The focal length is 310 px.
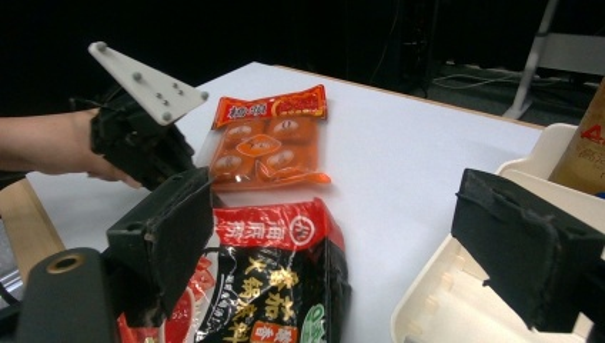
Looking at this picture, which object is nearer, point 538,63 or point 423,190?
point 423,190

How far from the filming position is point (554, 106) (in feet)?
5.191

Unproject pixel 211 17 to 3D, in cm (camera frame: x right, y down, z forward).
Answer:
(-38.2, -65.2, 131.4)

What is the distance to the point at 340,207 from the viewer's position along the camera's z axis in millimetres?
337

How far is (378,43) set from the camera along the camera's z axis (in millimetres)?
1559

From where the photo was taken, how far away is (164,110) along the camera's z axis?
0.245m

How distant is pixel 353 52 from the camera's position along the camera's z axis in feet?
5.126

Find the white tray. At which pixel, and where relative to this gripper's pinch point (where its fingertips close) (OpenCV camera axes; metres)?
(457, 300), offset (0.111, 0.093, 0.125)

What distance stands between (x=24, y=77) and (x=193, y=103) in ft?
3.326

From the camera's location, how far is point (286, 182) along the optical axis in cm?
35.0

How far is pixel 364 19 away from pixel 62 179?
55.29 inches

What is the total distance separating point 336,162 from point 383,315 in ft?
0.671

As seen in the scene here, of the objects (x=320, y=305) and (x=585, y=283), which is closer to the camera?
(x=585, y=283)

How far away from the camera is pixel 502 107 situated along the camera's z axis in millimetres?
1639

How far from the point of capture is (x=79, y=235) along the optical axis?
350 mm

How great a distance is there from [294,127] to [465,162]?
22.3 centimetres

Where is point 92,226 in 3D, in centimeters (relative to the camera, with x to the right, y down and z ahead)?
(-24.5, 6.5, 35.9)
